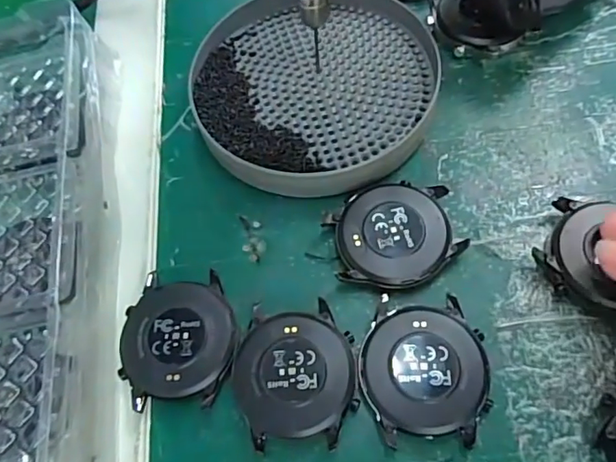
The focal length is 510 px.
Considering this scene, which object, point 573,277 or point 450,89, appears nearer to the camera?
point 573,277

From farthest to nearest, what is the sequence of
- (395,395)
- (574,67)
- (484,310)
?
1. (574,67)
2. (484,310)
3. (395,395)

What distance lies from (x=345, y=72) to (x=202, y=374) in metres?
0.153

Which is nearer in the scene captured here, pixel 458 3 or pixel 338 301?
pixel 338 301

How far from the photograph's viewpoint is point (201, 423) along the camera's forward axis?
18.9cm

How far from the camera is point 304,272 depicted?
0.695 ft

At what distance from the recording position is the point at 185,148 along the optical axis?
24.6 centimetres

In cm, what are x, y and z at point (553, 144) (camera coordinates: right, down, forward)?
(10.8, -3.8, 22.6)

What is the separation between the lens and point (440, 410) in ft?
0.573

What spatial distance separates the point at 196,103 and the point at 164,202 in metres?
0.048

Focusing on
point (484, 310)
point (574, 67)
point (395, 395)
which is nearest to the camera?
point (395, 395)

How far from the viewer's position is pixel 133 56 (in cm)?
27.1

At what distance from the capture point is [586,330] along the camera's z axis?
192 mm

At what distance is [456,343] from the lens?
18.4 centimetres

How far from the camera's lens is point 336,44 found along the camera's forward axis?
0.833 feet

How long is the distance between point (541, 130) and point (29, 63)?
248mm

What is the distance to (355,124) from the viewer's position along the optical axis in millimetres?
233

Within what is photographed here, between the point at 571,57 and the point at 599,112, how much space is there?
0.035m

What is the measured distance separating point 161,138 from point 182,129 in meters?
0.011

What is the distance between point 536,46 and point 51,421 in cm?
26.7

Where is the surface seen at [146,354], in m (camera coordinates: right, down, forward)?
(-0.060, 0.046, 0.190)

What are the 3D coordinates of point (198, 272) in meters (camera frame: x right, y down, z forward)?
(-0.047, 0.018, 0.216)

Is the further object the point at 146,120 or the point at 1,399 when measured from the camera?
the point at 146,120
